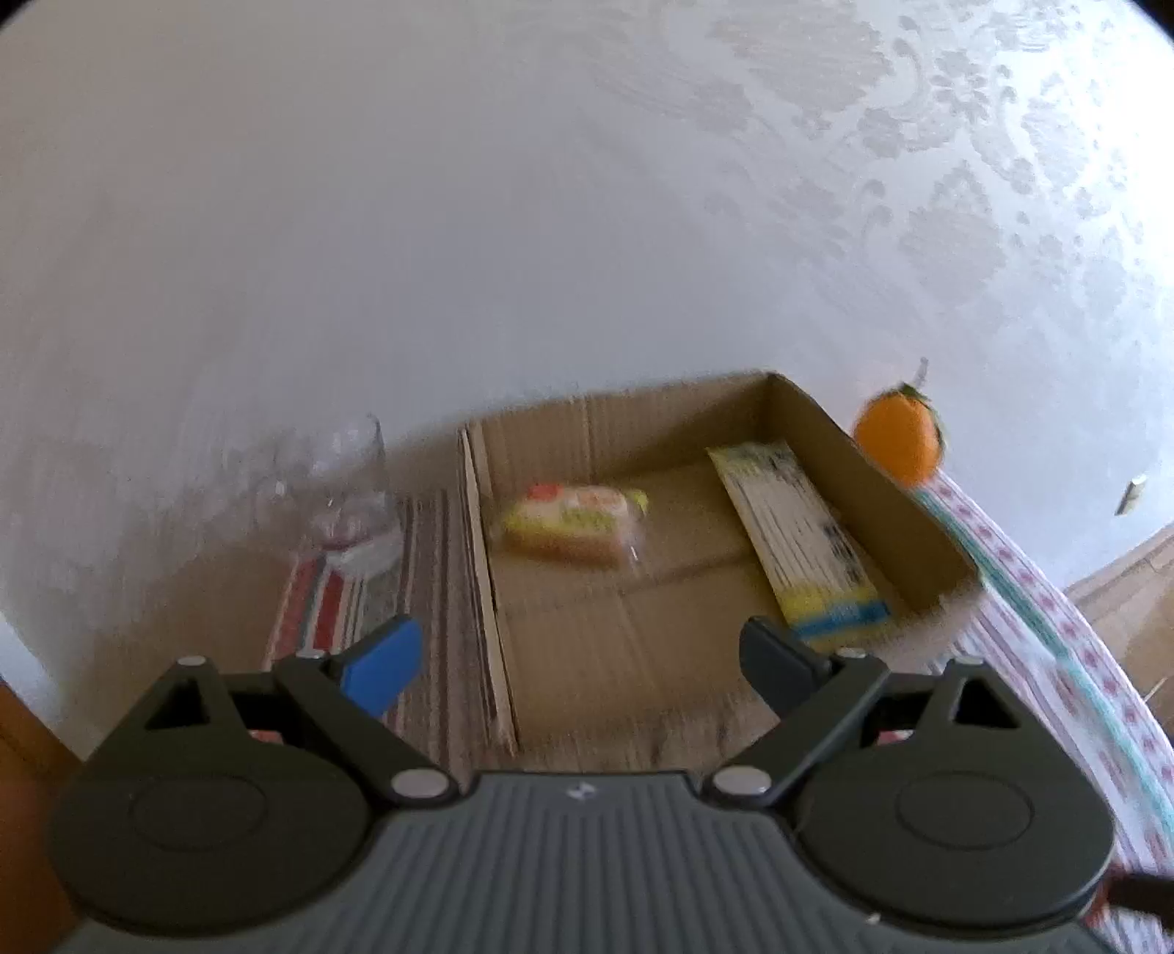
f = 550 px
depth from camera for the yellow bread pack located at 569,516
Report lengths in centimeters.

34.4

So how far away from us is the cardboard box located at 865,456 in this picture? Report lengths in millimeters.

310

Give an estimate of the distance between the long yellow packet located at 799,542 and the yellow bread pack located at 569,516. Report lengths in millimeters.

145

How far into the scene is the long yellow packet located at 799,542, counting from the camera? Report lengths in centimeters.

31.7

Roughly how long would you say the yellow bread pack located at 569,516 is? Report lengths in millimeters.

90

